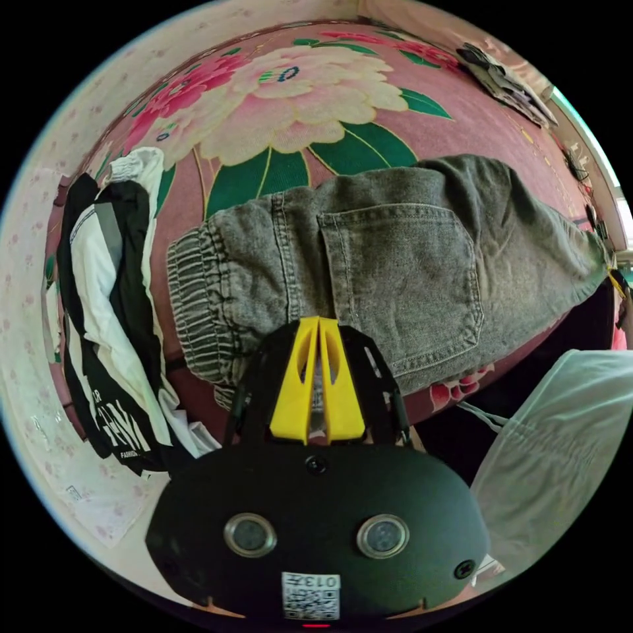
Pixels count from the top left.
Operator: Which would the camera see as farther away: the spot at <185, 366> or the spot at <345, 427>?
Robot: spot at <185, 366>
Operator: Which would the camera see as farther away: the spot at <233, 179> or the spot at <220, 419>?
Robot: spot at <220, 419>
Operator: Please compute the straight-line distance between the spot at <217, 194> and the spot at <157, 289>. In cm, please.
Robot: 16.1
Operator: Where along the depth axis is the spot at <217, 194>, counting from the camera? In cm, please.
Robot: 19.3
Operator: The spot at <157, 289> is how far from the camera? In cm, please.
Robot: 20.8
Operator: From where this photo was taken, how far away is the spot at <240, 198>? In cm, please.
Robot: 19.1
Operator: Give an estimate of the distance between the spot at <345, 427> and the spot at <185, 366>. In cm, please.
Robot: 25.2
